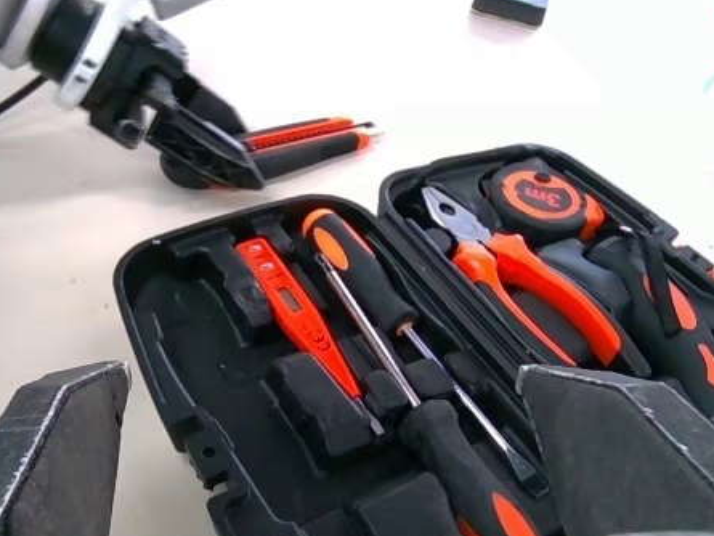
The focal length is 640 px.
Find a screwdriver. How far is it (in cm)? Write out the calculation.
Location: (326, 227)
Endpoints: (314, 212), (540, 494)
Apparent size = √((540 - 314)² + (494 - 212)²) = 361 px
Actual size ≈ 17.0 cm
Distance from the camera = focal length × actual size / apparent size = 640 × 17.0 / 361 = 30.1 cm
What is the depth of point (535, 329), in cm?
28.7
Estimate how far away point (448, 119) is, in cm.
42.7
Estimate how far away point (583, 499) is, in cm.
8.2
